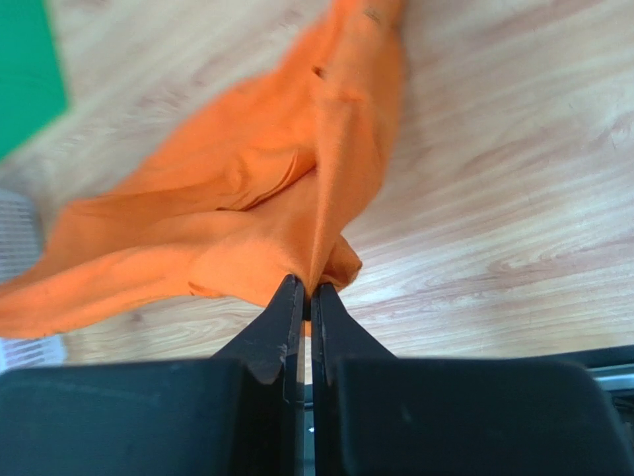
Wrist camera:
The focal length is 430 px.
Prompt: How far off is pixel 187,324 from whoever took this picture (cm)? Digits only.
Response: 51.6

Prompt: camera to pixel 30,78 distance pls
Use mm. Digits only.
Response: 626

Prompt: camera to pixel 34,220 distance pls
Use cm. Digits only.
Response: 65.4

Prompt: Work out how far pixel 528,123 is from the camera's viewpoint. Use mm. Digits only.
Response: 324

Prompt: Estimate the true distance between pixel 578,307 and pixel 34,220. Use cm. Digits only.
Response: 72.4

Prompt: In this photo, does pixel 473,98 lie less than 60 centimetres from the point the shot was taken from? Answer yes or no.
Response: yes

